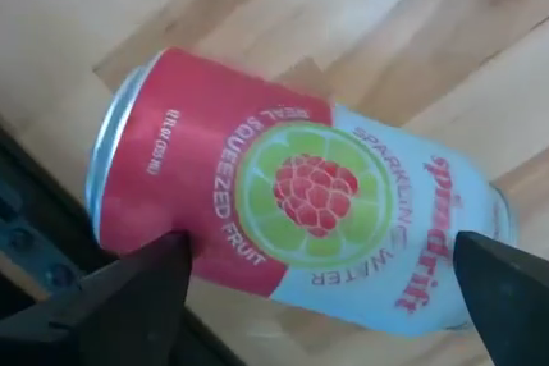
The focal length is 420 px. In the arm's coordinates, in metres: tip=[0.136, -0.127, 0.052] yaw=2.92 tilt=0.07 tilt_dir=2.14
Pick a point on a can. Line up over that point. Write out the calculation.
Can: at (323, 202)
Going straight down, the gripper lands at: (326, 249)
Offset right in the image ≈ -0.001 m
Offset up in the image ≈ 0.013 m
Image right, in the arm's axes = (cos(yaw), sin(yaw)) = (cos(2.92), sin(2.92)) = (-0.976, 0.220)
Image up, in the arm's axes = (-sin(yaw), cos(yaw)) = (-0.220, -0.976)
Move = offset right × image right + offset up × image up = -0.001 × (-0.976, 0.220) + 0.013 × (-0.220, -0.976) = (-0.002, -0.013) m
Goal = tip + move = (0.136, -0.127) + (-0.002, -0.013) = (0.134, -0.140) m
Length of the move = √((-0.002)² + (-0.013)²) = 0.013 m
Already lined up (within 0.02 m)? 0.013 < 0.02, so yes
